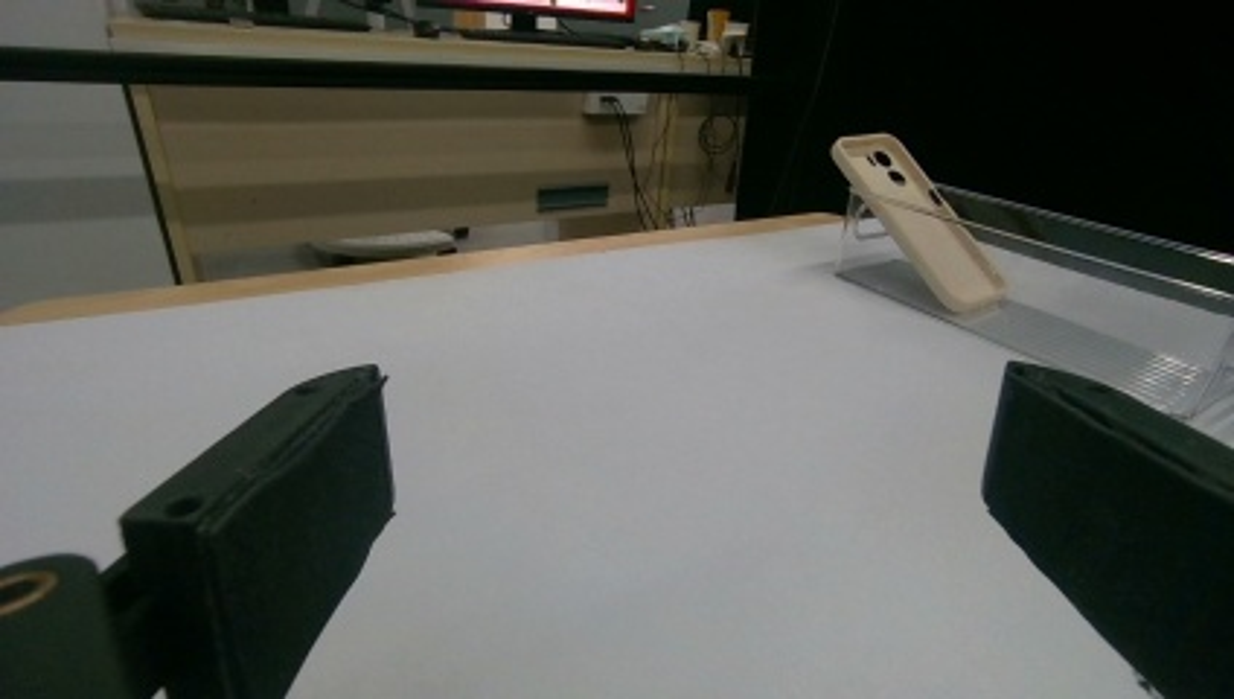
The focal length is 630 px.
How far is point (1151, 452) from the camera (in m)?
0.070
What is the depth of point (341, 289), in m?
0.432
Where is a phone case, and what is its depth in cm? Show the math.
Location: (964, 283)
Edges: (855, 137), (984, 306)
Size in the image = √((984 - 855)² + (306 - 137)²) = 213 px
Physical size ≈ 17.2 cm
Distance = focal length · physical size / size in the image = 630 · 17.2 / 213 = 50.9 cm
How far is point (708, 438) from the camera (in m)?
0.301
